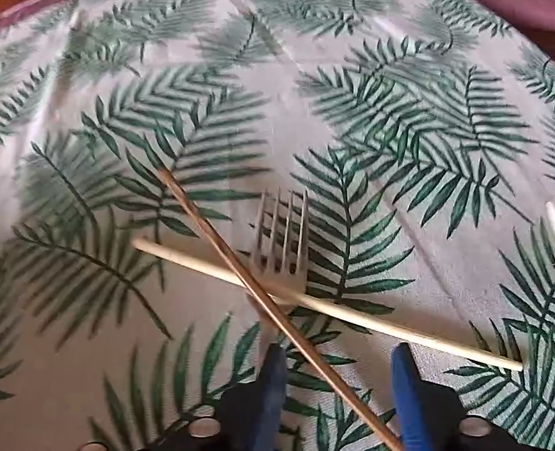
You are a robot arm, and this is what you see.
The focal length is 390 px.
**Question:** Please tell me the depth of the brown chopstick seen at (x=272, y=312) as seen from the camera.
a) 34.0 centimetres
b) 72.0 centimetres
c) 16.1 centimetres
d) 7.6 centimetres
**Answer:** c

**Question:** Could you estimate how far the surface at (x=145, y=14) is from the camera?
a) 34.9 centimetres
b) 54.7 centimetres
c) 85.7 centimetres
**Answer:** a

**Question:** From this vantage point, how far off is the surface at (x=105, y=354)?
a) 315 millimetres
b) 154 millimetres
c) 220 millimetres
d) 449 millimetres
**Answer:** b

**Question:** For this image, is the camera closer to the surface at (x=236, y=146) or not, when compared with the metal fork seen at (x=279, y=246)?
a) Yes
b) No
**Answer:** b

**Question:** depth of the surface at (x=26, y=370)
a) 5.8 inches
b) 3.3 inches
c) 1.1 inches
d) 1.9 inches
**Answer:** a

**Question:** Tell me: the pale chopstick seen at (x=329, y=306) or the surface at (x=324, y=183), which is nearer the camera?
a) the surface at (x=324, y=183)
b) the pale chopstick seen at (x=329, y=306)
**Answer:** b

